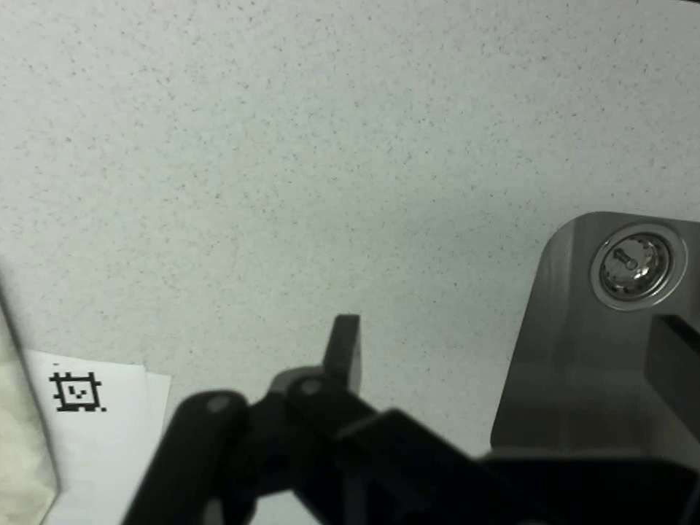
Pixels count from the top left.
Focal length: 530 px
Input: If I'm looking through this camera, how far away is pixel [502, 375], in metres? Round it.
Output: Pixel [502, 375] is at a depth of 0.47 metres.
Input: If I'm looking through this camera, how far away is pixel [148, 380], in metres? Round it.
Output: Pixel [148, 380] is at a depth of 0.47 metres.
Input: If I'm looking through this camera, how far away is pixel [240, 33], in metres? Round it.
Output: Pixel [240, 33] is at a depth of 0.35 metres.
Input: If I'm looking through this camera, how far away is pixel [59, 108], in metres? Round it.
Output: Pixel [59, 108] is at a depth of 0.37 metres.
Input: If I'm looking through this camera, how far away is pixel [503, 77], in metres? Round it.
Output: Pixel [503, 77] is at a depth of 0.36 metres.
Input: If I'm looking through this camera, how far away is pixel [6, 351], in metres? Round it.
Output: Pixel [6, 351] is at a depth of 0.44 metres.
